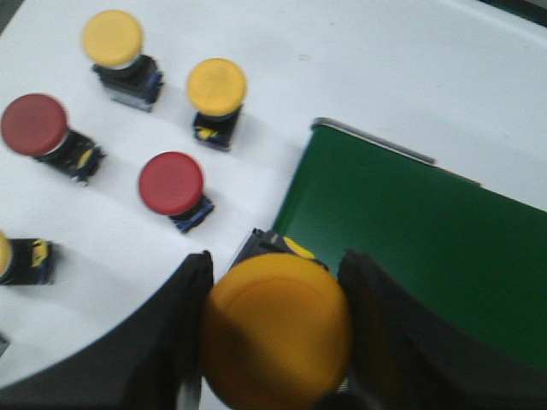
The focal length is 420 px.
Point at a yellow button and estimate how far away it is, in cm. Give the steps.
Position in the image: (217, 83)
Opposite edges: (187, 87), (245, 87)
Size in pixels = 245 - 187 = 58 px
Real size ≈ 3.6 cm
Distance from the camera = focal length × real size / size in pixels = 420 × 3.6 / 58 = 26.1 cm
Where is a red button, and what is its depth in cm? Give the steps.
Position in the image: (35, 127)
Opposite edges: (34, 94), (34, 155)
Size in pixels = 155 - 94 = 61 px
Real size ≈ 3.7 cm
Distance from the camera = focal length × real size / size in pixels = 420 × 3.7 / 61 = 25.5 cm
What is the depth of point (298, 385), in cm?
9.9
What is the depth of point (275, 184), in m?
0.33
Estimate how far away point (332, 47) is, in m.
0.36
